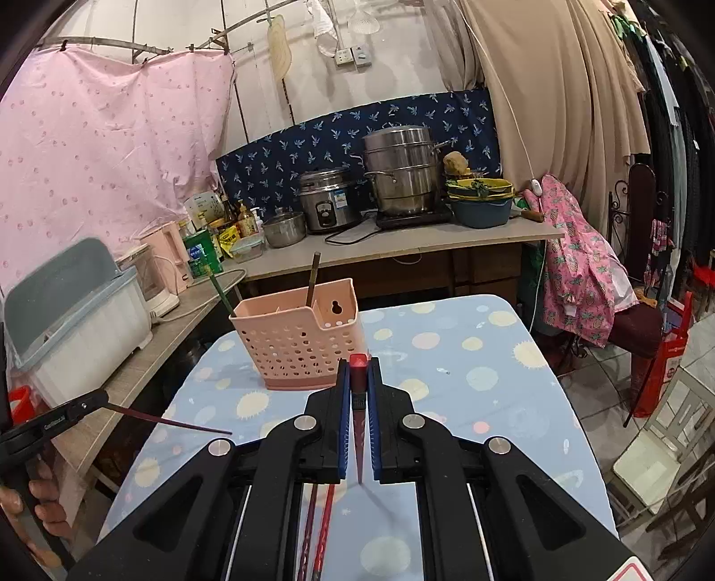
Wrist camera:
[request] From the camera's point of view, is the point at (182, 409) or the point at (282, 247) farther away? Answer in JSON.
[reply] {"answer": "point at (282, 247)"}
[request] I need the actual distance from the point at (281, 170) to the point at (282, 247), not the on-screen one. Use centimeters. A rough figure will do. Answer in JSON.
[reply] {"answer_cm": 47}
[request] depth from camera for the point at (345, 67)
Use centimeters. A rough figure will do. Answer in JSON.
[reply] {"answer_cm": 103}
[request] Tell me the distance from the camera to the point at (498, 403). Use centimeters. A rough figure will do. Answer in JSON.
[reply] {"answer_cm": 31}
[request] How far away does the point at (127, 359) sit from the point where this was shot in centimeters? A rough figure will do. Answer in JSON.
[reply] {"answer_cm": 49}
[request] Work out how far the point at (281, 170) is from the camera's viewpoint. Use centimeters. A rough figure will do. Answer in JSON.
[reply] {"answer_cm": 125}
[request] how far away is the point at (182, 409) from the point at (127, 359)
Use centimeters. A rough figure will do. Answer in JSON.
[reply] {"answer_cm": 26}
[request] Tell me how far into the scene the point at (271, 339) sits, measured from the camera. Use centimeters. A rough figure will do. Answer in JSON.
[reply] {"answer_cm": 38}
